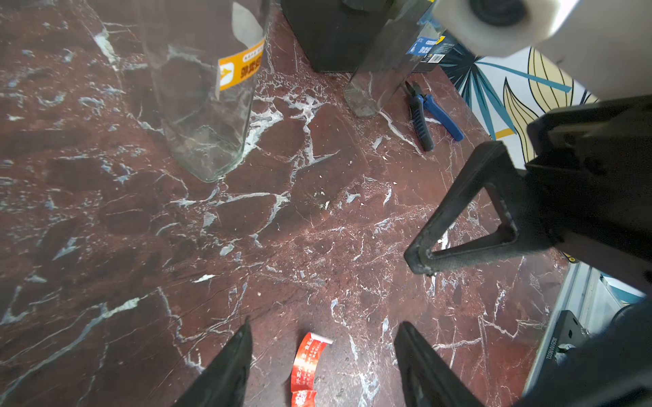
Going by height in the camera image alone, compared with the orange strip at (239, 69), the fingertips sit lower.
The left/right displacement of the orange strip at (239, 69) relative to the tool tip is 5.2 cm to the left.
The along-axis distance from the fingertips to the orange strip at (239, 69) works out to 9.4 cm.
